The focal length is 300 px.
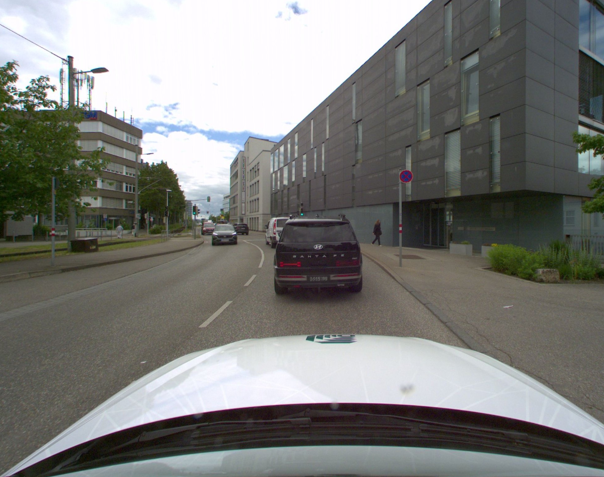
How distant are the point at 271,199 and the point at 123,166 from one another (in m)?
31.2

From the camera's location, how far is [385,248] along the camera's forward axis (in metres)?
16.3

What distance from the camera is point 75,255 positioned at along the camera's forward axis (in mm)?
14775

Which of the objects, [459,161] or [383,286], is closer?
[383,286]

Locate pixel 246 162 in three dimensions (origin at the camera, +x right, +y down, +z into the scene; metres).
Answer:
(-12.73, -17.82, 71.05)

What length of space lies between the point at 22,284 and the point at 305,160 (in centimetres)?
2829

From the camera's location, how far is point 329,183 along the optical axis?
2715cm

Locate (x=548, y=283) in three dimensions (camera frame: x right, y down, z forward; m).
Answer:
(6.08, 1.09, 6.98)

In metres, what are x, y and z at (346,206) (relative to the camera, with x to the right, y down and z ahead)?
(3.71, -2.65, 24.23)

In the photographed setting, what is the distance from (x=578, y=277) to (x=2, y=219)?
18.9 metres

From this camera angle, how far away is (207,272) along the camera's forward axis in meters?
10.3

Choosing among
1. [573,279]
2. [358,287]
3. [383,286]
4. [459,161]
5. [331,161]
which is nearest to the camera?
[358,287]

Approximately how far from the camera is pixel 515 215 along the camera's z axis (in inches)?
555

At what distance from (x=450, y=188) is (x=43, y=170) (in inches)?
671

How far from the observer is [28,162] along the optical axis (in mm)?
9603

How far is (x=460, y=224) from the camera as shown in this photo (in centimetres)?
1690

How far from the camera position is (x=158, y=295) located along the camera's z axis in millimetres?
7073

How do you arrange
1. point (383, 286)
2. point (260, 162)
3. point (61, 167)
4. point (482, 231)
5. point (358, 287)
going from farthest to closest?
1. point (260, 162)
2. point (482, 231)
3. point (61, 167)
4. point (383, 286)
5. point (358, 287)

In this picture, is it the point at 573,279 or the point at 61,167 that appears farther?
the point at 61,167

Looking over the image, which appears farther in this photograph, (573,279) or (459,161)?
(459,161)

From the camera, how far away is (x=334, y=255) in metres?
5.70

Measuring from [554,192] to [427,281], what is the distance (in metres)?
9.20

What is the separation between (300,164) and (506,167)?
84.6ft
